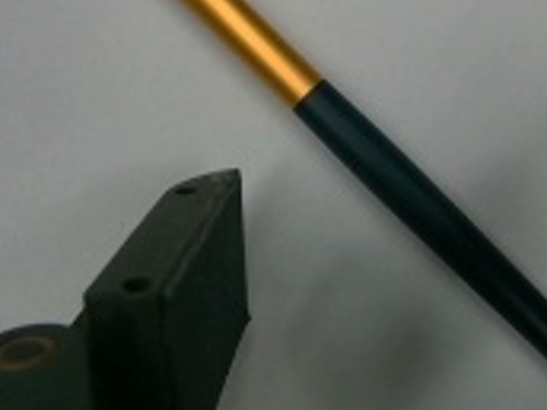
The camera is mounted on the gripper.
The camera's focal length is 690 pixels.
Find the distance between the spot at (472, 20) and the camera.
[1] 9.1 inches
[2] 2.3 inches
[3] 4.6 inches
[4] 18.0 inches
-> 3
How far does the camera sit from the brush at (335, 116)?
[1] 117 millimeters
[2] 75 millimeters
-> 1
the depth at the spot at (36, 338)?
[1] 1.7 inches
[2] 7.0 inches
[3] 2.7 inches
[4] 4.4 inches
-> 3
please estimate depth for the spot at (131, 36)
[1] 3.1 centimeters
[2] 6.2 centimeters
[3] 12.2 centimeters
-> 3
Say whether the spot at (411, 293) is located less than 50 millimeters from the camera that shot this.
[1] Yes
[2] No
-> 2
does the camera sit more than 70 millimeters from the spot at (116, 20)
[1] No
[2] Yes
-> 2
